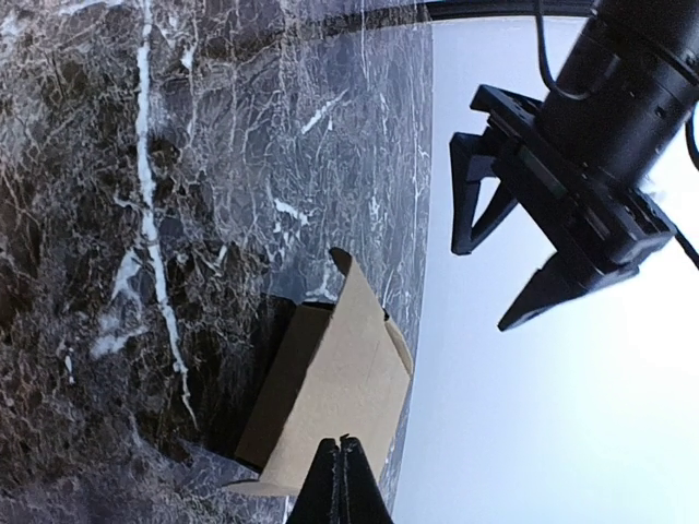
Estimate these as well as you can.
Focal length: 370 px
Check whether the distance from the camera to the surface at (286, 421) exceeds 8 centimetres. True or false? true
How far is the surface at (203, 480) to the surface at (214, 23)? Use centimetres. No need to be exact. 24 centimetres or so.
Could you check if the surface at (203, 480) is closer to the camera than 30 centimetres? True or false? true
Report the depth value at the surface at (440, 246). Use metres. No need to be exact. Estimated at 0.60 metres.
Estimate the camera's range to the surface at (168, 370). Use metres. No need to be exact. Approximately 0.15 metres.
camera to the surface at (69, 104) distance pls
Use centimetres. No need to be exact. Approximately 10 centimetres.
